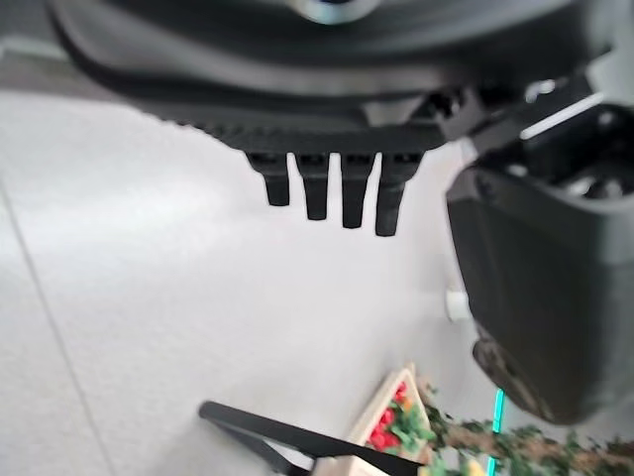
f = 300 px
Comparing the point at (435, 144) and the point at (325, 359), the more distant object is the point at (325, 359).
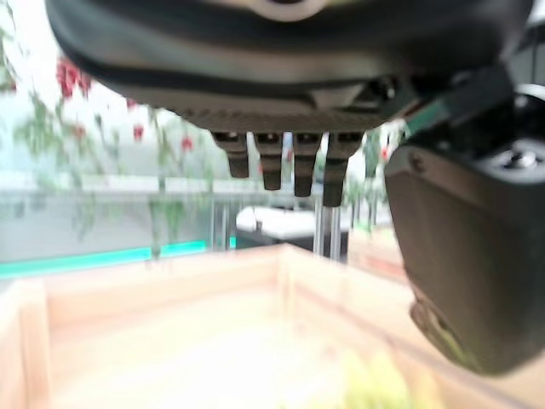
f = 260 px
Comparing the point at (263, 279) and the point at (88, 387), the more distant object is the point at (263, 279).
